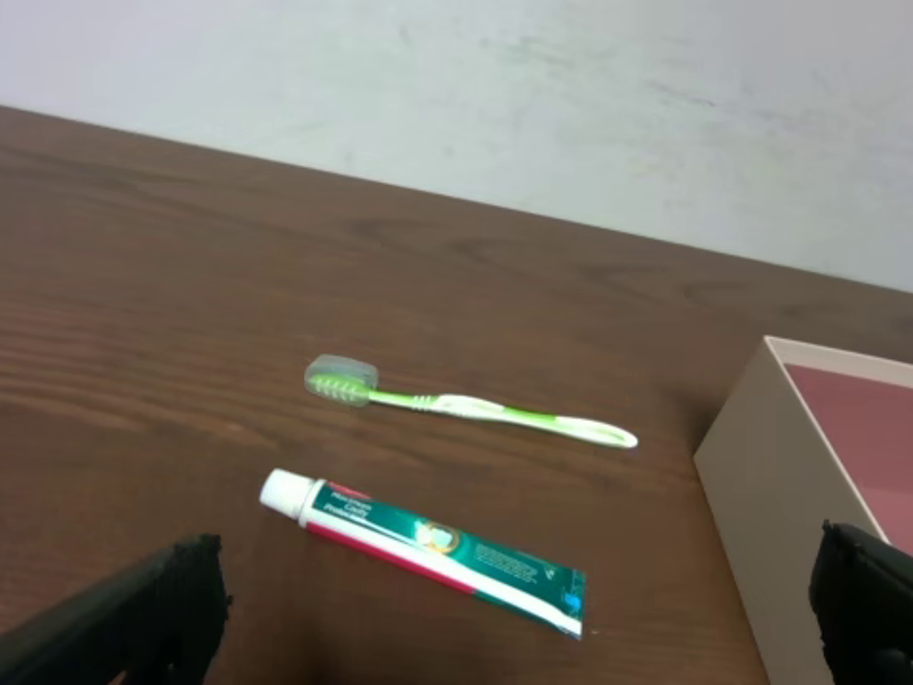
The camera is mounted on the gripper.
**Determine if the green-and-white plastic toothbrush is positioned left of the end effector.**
yes

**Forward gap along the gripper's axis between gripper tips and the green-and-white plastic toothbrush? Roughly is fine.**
22 cm

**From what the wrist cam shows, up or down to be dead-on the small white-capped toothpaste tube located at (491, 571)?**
down

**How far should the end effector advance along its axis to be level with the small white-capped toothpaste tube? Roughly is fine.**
12 cm

